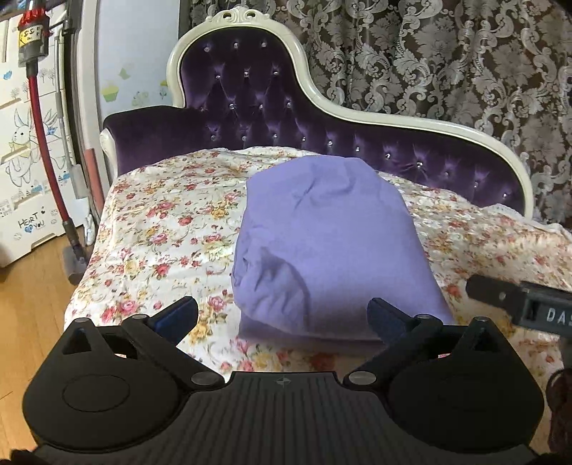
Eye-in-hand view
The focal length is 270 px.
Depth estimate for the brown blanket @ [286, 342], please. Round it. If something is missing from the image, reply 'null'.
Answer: null
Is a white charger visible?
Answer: No
Work out how far the tufted purple backrest @ [250, 93] is from the camera's viewpoint. Round it. If something is missing from the image, reply 'null'.
Answer: About 78 centimetres
